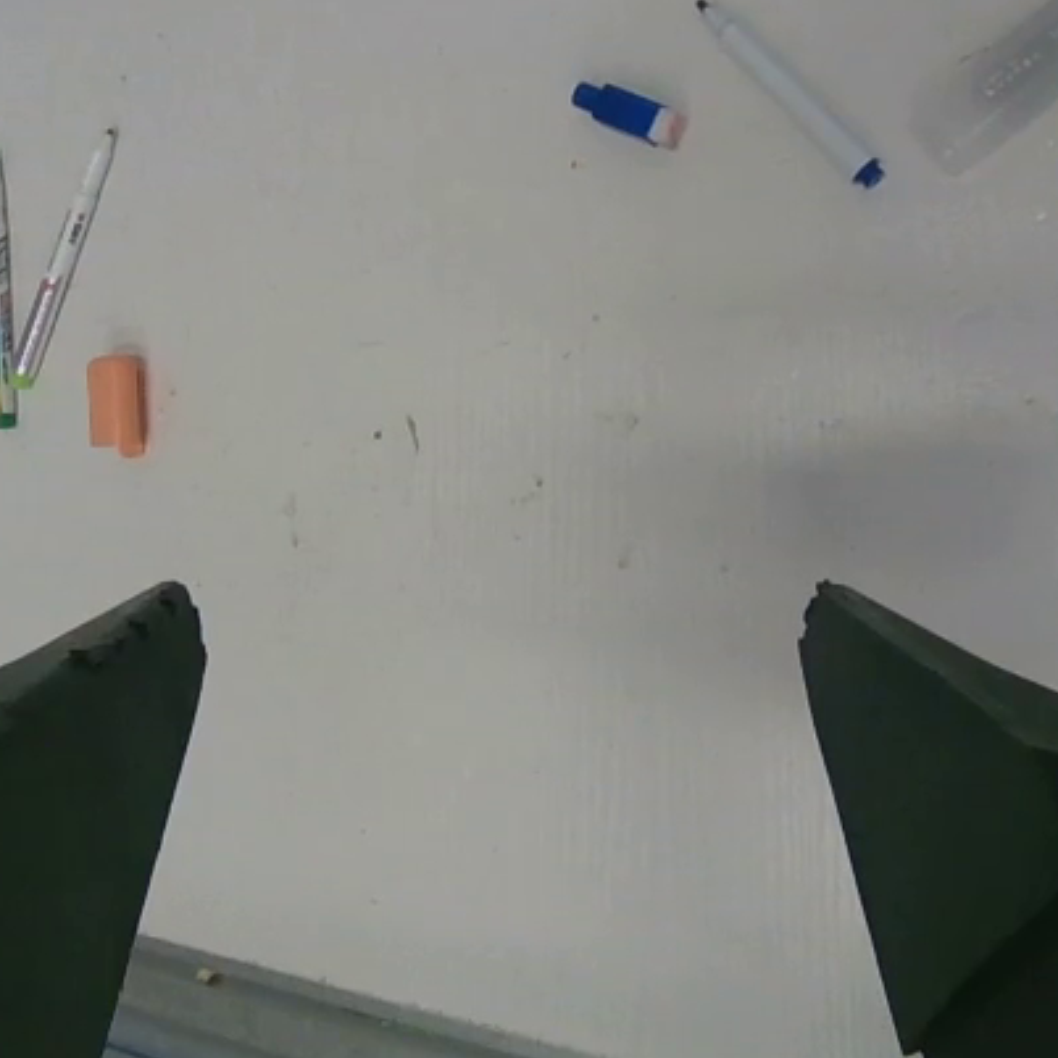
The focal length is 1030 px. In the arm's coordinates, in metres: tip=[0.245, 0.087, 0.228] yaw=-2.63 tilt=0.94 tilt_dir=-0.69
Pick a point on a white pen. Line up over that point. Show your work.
White pen: at (738, 40)
Spot straight below the gripper: (788, 519)
Offset right in the image ≈ -0.016 m
Offset up in the image ≈ 0.157 m
Image right, in the arm's axes = (cos(yaw), sin(yaw)) = (cos(-2.63), sin(-2.63)) = (-0.872, -0.490)
Image up, in the arm's axes = (-sin(yaw), cos(yaw)) = (0.490, -0.872)
Move = offset right × image right + offset up × image up = -0.016 × (-0.872, -0.490) + 0.157 × (0.490, -0.872) = (0.091, -0.129) m
New position = tip + move = (0.245, 0.087) + (0.091, -0.129) = (0.336, -0.042) m
Distance to move = √(0.091² + (-0.129)²) = 0.158 m
Already lined up (within 0.02 m)? 0.158 ≥ 0.02, so no
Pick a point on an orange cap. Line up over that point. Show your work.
Orange cap: at (114, 375)
Spot straight below the gripper: (788, 519)
Offset right in the image ≈ -0.288 m
Offset up in the image ≈ 0.054 m
Image right, in the arm's axes = (cos(yaw), sin(yaw)) = (cos(-2.63), sin(-2.63)) = (-0.872, -0.490)
Image up, in the arm's axes = (-sin(yaw), cos(yaw)) = (0.490, -0.872)
Move = offset right × image right + offset up × image up = -0.288 × (-0.872, -0.490) + 0.054 × (0.490, -0.872) = (0.278, 0.094) m
New position = tip + move = (0.245, 0.087) + (0.278, 0.094) = (0.523, 0.181) m
Distance to move = √(0.278² + 0.094²) = 0.293 m
Already lined up (within 0.02 m)? 0.293 ≥ 0.02, so no
